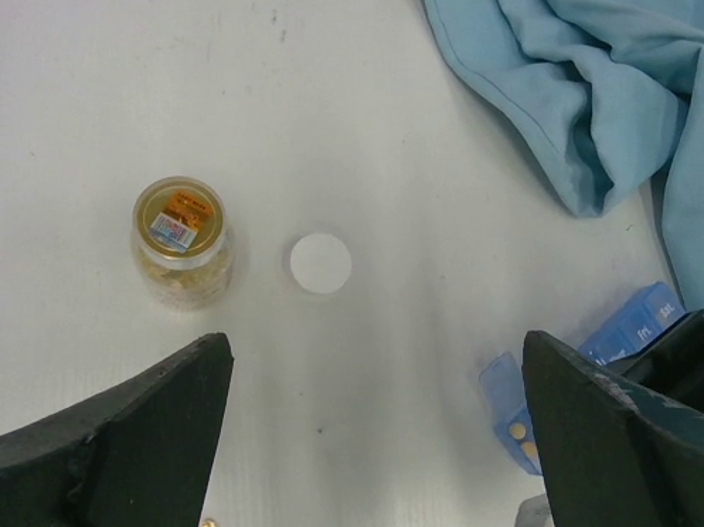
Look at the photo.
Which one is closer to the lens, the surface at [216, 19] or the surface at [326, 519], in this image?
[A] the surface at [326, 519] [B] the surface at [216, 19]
A
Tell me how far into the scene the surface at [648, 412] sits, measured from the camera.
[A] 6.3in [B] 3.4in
B
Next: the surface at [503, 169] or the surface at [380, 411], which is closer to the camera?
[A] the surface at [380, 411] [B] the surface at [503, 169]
A
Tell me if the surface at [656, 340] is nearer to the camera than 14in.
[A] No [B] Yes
B
